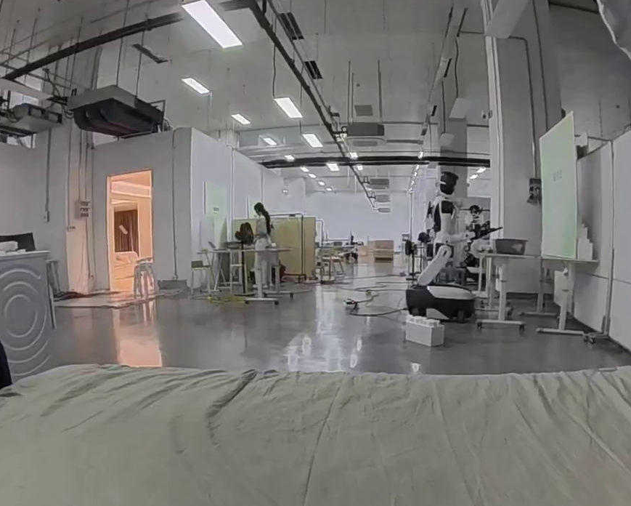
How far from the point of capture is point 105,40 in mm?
4668

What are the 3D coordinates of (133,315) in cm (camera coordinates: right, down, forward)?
(-242.5, 74.6, 512.9)

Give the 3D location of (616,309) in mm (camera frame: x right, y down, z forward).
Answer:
(2490, 365, 2821)

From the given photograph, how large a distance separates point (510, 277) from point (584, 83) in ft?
12.872

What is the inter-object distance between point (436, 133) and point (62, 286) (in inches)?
289.27

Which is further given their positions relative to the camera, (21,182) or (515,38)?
(21,182)

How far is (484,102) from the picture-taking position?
6713 millimetres

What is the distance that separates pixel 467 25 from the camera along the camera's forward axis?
5.984m

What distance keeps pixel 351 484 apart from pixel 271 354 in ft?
9.298

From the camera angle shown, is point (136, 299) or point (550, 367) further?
point (136, 299)

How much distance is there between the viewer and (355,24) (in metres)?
6.496

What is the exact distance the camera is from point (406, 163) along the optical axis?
7361 millimetres

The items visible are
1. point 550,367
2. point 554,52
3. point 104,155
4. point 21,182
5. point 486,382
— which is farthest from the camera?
point 104,155

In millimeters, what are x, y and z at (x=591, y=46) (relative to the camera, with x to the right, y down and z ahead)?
(4608, -3856, 5666)

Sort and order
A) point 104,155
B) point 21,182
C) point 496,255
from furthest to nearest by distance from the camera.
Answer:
point 104,155 → point 21,182 → point 496,255

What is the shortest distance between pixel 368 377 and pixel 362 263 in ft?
20.142

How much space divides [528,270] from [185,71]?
6.700 m

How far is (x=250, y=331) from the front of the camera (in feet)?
13.349

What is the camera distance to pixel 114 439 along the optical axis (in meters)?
0.607

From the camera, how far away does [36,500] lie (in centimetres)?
40.5

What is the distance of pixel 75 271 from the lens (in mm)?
6739

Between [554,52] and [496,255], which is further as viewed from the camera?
[554,52]

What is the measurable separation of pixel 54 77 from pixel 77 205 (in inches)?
94.25
